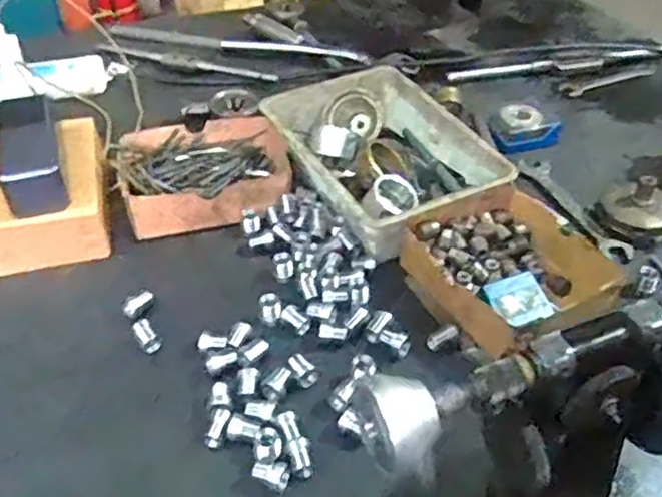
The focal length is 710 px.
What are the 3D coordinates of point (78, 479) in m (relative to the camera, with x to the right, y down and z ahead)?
(-0.184, 0.169, 0.516)

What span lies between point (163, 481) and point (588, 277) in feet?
1.34

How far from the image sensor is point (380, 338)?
2.004 feet

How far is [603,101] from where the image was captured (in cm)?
95.3

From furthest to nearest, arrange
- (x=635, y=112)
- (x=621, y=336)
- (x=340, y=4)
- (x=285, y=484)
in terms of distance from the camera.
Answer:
(x=340, y=4)
(x=635, y=112)
(x=285, y=484)
(x=621, y=336)

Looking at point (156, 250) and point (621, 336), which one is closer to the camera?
point (621, 336)

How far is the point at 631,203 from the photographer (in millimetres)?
723

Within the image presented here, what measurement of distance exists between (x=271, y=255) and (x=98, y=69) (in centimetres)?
43.4

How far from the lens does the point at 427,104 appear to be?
81.5 centimetres

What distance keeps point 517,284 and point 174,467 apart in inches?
13.06

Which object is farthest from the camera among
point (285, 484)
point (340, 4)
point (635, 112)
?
point (340, 4)

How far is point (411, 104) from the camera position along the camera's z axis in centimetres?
83.1

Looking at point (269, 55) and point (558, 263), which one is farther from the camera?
point (269, 55)

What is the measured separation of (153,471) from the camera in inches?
20.71

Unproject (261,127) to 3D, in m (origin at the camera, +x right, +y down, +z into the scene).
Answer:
(-0.078, -0.136, 0.795)

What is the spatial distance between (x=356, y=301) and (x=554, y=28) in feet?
2.51

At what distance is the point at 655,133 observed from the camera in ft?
2.90

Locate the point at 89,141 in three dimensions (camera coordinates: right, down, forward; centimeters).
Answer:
(-25.3, -11.2, 74.0)

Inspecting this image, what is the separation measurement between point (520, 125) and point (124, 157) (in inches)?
17.98

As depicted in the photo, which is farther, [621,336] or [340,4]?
[340,4]

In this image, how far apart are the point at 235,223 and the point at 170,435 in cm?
24.9

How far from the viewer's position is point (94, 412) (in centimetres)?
56.3

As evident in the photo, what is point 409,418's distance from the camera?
1.149 feet
